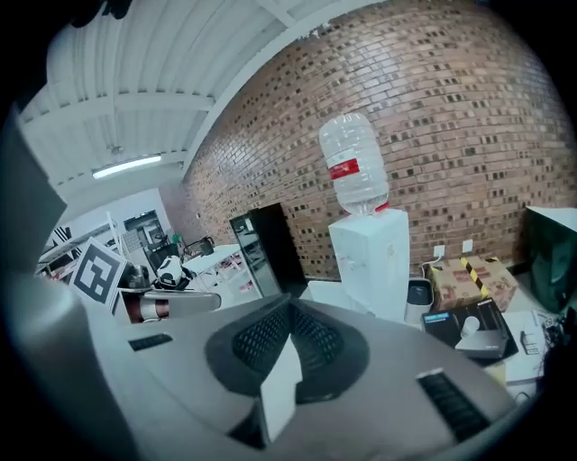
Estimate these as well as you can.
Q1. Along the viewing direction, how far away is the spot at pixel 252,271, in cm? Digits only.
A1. 134.4

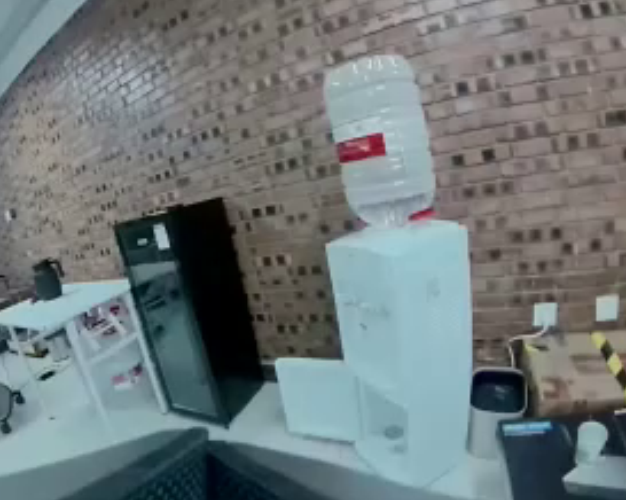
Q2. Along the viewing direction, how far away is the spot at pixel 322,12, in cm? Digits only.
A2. 119.1

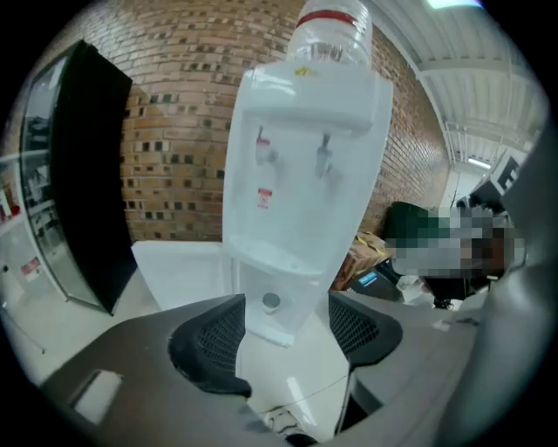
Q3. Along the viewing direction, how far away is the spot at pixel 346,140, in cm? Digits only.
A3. 17.5

